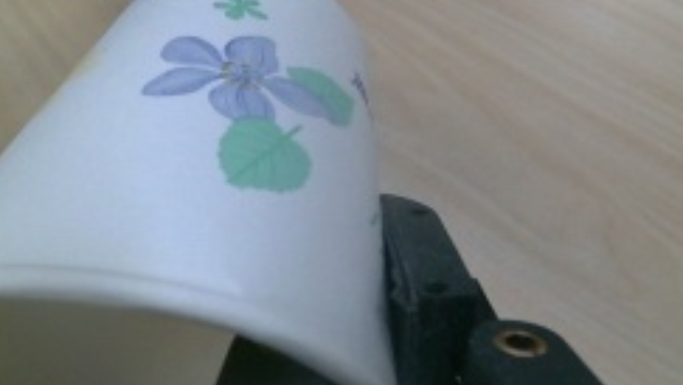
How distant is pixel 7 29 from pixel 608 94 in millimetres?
339

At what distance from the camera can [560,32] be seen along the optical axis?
0.28 metres

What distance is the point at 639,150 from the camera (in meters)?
0.24

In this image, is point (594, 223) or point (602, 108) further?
point (602, 108)

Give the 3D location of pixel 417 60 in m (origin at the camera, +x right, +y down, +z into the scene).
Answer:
(0.034, -0.061, 0.286)

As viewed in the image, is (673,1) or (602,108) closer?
(602,108)

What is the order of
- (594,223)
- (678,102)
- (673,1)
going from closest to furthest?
(594,223), (678,102), (673,1)

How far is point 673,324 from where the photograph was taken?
19.4 centimetres

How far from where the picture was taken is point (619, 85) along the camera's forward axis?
0.844ft

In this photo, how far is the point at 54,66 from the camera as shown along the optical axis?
33.4cm

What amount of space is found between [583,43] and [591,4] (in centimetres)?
2.8

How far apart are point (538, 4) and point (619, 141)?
9.1 cm

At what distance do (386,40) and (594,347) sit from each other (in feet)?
0.56

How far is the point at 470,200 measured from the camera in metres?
0.23

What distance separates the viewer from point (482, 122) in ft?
0.84

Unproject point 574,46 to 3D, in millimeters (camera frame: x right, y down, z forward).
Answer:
(102, -64, 275)

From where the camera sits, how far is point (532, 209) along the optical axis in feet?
0.75

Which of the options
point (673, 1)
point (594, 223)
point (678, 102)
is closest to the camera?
point (594, 223)

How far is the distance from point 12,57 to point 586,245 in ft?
1.05

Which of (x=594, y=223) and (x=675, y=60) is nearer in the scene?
(x=594, y=223)

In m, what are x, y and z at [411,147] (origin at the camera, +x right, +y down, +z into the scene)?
(0.028, -0.018, 0.255)

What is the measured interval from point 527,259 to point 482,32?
124mm

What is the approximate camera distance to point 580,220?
221 millimetres
